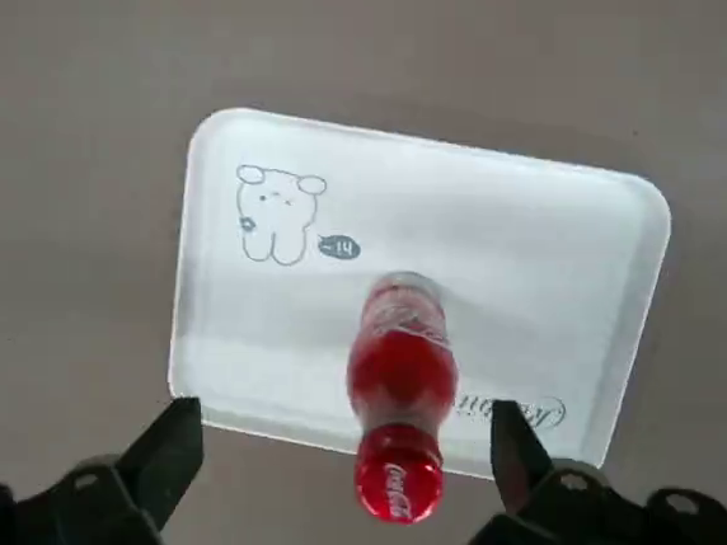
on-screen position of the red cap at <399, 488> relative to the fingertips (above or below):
Below.
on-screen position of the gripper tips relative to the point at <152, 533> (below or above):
Above.
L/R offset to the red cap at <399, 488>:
16 mm to the right.
